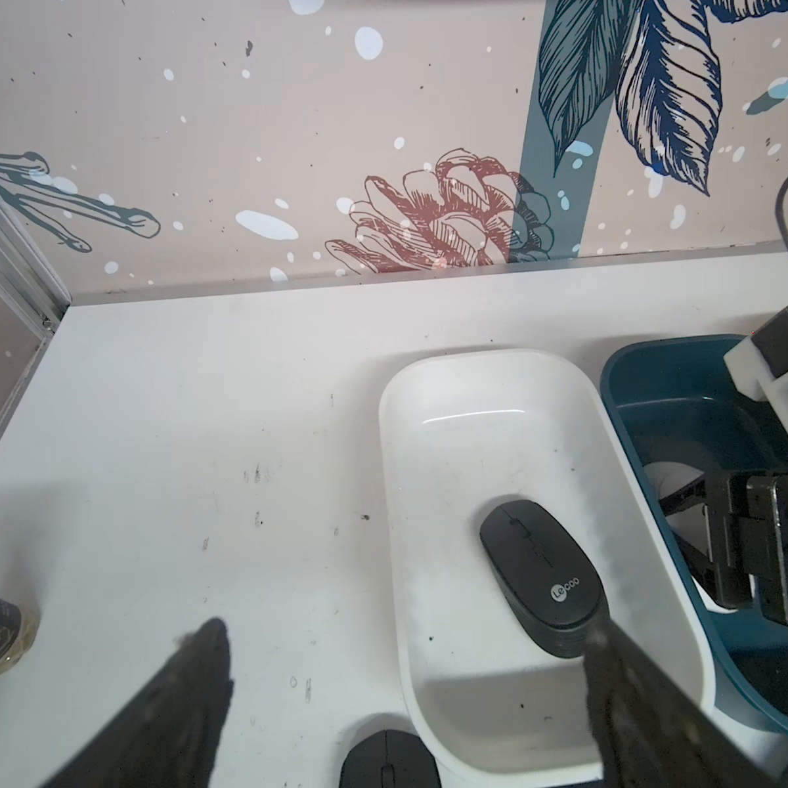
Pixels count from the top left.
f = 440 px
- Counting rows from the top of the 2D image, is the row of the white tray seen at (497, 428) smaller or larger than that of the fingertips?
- smaller
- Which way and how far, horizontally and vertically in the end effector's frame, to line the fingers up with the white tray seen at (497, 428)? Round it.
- right 0.08 meters / down 0.12 meters
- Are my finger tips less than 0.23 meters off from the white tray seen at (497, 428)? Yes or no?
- no
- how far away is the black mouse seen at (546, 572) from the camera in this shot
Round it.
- 0.29 meters
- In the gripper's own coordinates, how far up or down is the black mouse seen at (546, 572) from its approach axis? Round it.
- down 0.14 meters
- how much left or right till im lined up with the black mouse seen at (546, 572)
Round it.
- right 0.09 meters
